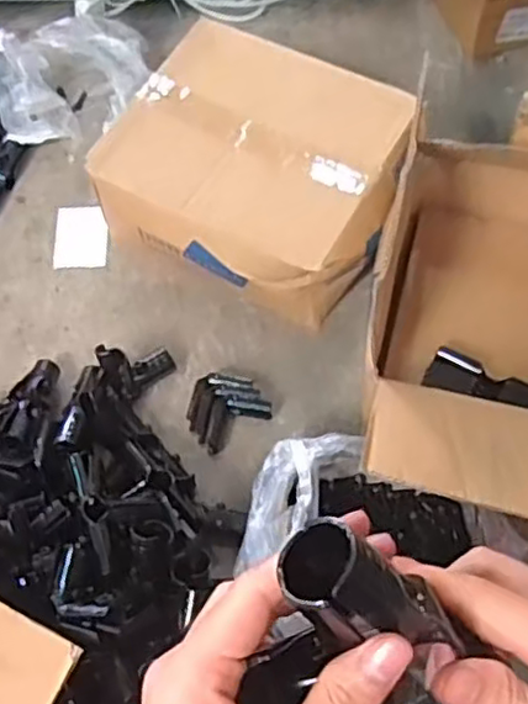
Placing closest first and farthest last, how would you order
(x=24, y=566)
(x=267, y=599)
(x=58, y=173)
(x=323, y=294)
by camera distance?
(x=267, y=599) < (x=24, y=566) < (x=323, y=294) < (x=58, y=173)

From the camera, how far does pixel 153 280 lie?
1.01 m

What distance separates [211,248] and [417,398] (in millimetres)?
307

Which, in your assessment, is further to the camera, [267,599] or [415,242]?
[415,242]

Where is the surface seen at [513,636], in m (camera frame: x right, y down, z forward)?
(0.094, 0.106, 0.288)

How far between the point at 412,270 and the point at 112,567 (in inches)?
19.17

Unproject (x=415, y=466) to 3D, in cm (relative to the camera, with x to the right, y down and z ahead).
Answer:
(13.0, 9.9, 67.7)

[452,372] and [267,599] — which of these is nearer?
[267,599]

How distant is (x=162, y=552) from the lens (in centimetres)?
71.7

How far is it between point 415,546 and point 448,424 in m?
0.16

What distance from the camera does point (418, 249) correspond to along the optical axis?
0.96 metres

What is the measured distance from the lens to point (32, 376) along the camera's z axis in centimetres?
90.3

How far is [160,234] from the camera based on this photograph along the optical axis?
936mm

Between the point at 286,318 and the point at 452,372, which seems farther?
the point at 286,318

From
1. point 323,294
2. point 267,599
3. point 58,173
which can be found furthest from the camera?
point 58,173

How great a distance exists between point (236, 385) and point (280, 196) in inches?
8.60

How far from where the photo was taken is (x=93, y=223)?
1050 millimetres

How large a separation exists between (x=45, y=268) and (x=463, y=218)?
52.3 cm

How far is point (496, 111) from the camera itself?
1.13 meters

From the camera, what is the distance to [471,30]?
1.15m

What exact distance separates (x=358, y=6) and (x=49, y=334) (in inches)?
26.81

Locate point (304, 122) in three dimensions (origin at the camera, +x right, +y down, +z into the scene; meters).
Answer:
(0.048, -0.275, 1.005)

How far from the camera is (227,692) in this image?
0.26 m
